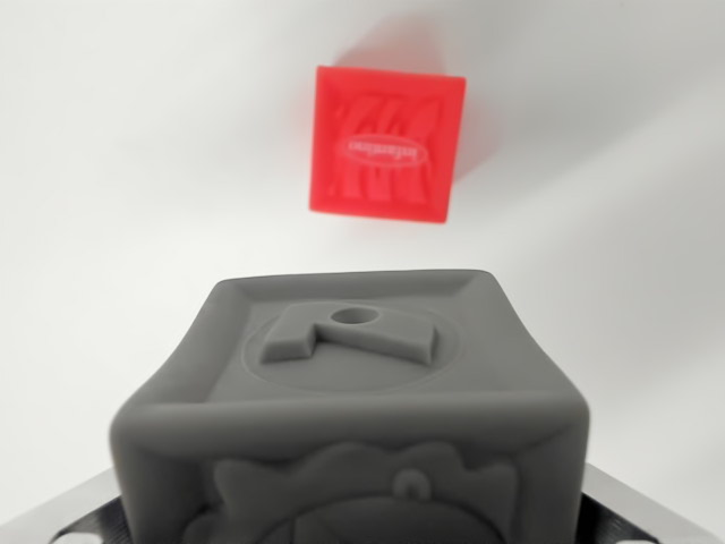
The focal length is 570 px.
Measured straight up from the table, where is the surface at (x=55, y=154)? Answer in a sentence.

Its height is 0.0 cm.

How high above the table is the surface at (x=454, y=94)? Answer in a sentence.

Its height is 5.3 cm.

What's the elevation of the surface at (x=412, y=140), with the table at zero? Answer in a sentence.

Its height is 5.4 cm.

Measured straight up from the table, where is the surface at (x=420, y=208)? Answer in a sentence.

It's 5.5 cm up.

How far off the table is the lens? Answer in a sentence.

It's 27.1 cm up.

